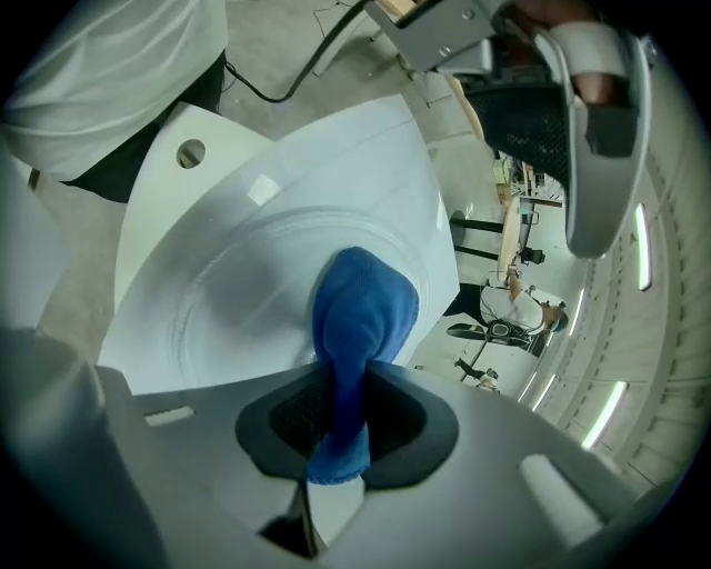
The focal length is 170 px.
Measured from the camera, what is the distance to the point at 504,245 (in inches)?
51.06
